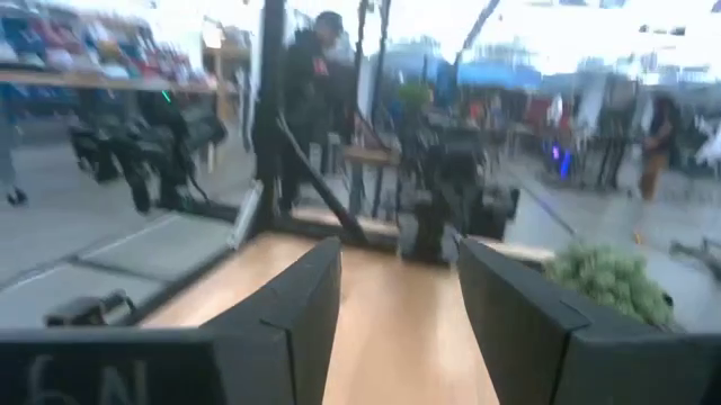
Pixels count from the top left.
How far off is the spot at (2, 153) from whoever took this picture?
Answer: about 278.4 centimeters
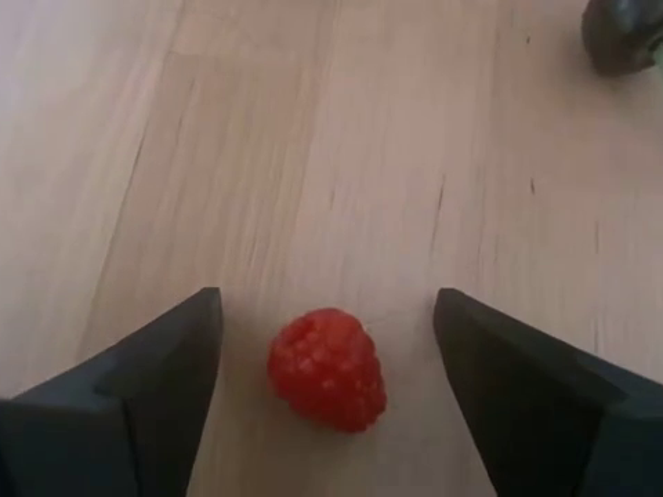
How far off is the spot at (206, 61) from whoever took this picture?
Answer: about 12.0 centimeters
